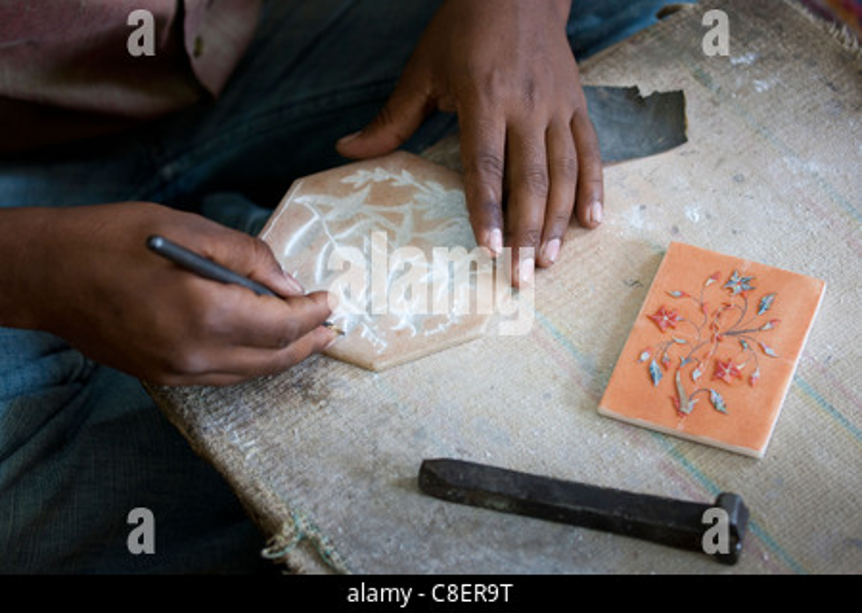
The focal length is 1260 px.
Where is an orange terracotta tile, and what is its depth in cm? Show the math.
Pixel: (713, 349)
Endpoints: (646, 426), (784, 271)
Apparent span = √((784 - 646)² + (426 - 271)²) = 208 px
Actual span ≈ 11.4 cm
Depth = focal length × actual span / apparent span = 1260 × 11.4 / 208 = 69.1 cm
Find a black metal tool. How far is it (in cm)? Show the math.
Pixel: (585, 506)
Endpoints: (420, 476), (742, 533)
Apparent span = √((742 - 420)² + (533 - 476)²) = 327 px
Actual span ≈ 16.6 cm
Depth = focal length × actual span / apparent span = 1260 × 16.6 / 327 = 64.0 cm
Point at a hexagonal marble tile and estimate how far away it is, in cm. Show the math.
Pixel: (387, 257)
Endpoints: (299, 179), (476, 338)
Apparent span = √((476 - 299)² + (338 - 179)²) = 238 px
Actual span ≈ 14.1 cm
Depth = focal length × actual span / apparent span = 1260 × 14.1 / 238 = 74.6 cm
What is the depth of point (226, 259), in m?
0.66
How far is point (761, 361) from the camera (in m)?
0.69
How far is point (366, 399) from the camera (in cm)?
69.5
